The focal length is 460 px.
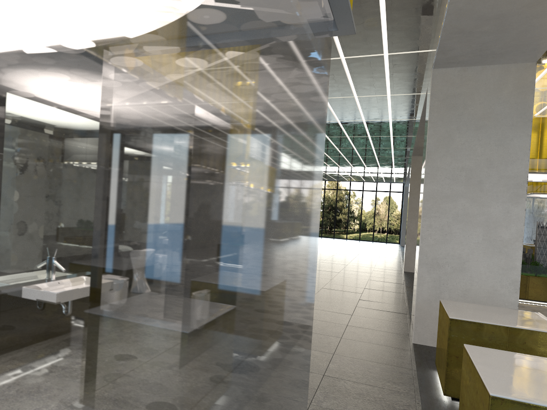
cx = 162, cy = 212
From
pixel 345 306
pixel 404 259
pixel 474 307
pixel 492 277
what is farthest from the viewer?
pixel 404 259

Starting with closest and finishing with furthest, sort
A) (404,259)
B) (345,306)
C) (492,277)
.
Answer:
(492,277), (345,306), (404,259)

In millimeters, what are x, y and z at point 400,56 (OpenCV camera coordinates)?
(5123, -3337, 9805)

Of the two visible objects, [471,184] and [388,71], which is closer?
[471,184]

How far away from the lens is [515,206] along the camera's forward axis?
823 cm

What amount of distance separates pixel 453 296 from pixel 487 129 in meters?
3.18

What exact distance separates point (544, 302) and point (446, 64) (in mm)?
10976

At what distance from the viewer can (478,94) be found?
27.9 feet

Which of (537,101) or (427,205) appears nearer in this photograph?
(427,205)

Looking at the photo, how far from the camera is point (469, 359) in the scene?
172 inches

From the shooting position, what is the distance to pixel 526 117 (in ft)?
26.8

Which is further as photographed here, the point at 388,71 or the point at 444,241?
the point at 388,71

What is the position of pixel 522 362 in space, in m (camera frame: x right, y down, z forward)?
(3.33, 1.40, 4.23)

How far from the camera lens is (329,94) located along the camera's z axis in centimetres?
1322

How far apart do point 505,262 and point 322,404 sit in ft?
16.8

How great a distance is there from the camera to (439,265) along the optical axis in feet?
28.7

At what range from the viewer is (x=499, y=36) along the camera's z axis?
7125 millimetres

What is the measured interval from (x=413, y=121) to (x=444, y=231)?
29.4ft

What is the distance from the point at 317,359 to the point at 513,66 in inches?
251

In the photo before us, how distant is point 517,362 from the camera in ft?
13.9

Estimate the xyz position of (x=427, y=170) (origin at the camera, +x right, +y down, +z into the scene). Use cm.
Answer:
(514, -81, 887)

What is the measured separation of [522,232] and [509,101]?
238 cm

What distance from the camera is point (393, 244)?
42.3 m
